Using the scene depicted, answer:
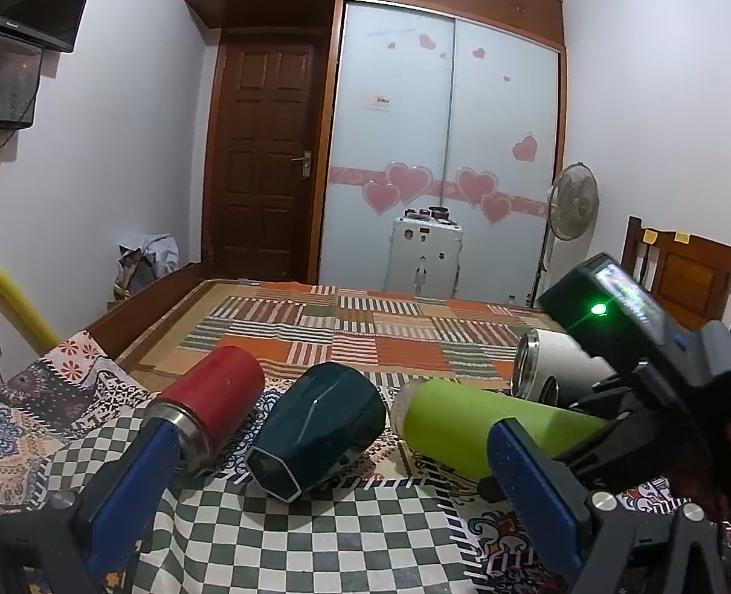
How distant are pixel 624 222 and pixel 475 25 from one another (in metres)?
1.509

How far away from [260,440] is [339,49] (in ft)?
7.469

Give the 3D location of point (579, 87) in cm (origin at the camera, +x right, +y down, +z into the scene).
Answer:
(140.6, -135.4, 182.9)

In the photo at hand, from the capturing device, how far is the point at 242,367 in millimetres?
284

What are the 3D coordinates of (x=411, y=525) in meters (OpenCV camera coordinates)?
(0.033, 0.145, 0.205)

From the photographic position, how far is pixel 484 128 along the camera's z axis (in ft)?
6.776

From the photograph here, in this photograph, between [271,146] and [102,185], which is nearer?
[102,185]

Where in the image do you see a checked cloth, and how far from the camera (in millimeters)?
(298, 579), 155 millimeters

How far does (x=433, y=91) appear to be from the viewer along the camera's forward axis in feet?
6.534

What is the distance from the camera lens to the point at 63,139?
3.243ft

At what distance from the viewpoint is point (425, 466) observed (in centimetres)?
26.7

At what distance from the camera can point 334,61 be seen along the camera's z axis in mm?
1865

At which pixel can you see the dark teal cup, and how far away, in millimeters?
(321, 434), 210 millimeters

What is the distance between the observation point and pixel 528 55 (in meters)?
1.919

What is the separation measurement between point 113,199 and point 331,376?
180.9cm

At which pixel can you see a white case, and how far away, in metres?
[424,252], 1.871 metres

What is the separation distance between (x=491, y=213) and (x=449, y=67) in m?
0.961

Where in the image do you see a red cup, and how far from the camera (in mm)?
[212, 403], 231 mm

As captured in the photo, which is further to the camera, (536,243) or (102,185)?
(536,243)

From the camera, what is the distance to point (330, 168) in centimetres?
210.1

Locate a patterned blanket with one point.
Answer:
(0, 445)

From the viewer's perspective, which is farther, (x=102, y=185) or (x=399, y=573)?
(x=102, y=185)

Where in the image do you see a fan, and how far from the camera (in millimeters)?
(573, 198), 1681 millimeters
